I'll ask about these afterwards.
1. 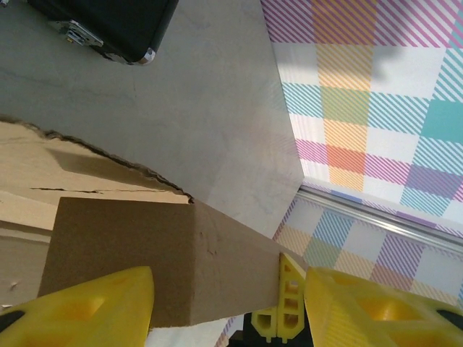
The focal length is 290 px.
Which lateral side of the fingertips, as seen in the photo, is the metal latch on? Left
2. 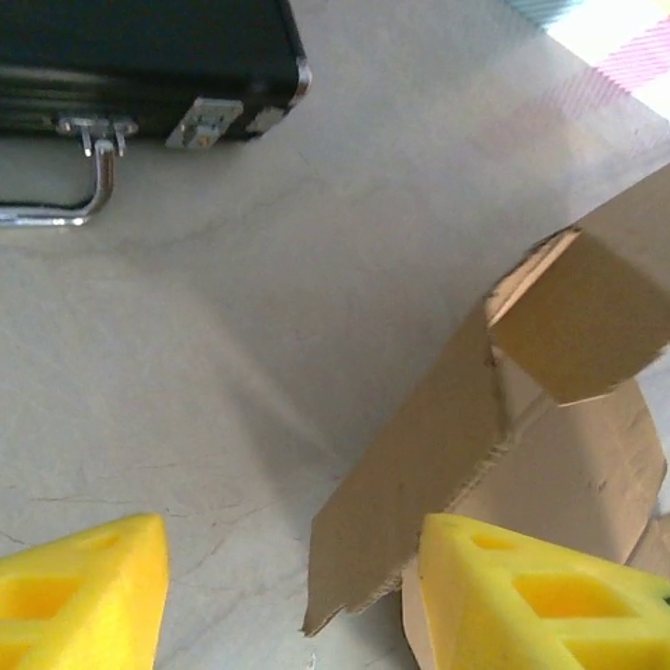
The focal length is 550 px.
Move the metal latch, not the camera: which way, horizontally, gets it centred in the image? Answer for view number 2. Right
